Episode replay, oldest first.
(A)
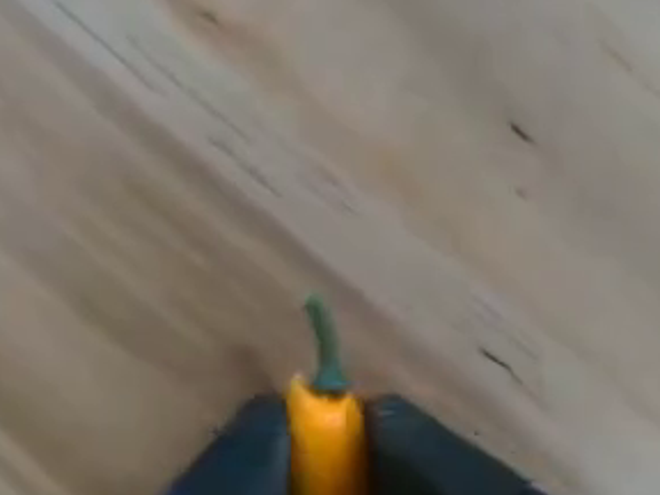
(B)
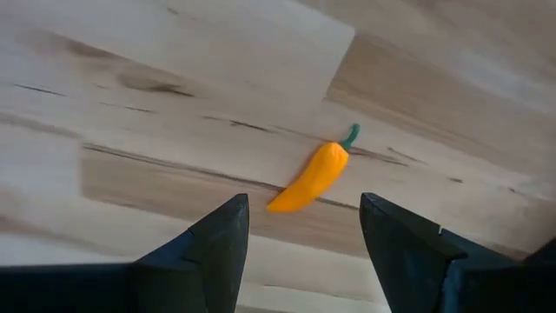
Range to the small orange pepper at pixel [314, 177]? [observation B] Around 143 millimeters.
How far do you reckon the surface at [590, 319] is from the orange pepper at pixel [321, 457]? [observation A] approx 44 millimeters
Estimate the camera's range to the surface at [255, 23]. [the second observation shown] Approximately 108 millimeters.
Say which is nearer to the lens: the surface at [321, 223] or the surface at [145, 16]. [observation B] The surface at [145, 16] is the nearer one.
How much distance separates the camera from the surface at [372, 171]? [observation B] I'd estimate 153 millimeters.
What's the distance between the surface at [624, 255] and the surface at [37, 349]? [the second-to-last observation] About 84 millimeters.
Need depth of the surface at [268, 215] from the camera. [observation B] 170 millimeters from the camera.
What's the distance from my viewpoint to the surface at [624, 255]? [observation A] 109 millimeters, roughly.
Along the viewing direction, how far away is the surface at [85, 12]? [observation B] Around 104 millimeters.
